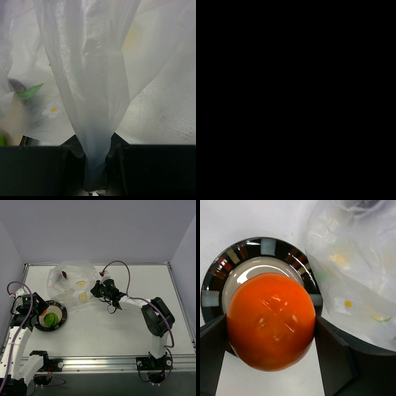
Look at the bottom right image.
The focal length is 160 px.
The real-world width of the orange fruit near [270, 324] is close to 7.0 centimetres.
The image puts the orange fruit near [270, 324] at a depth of 10.8 centimetres.
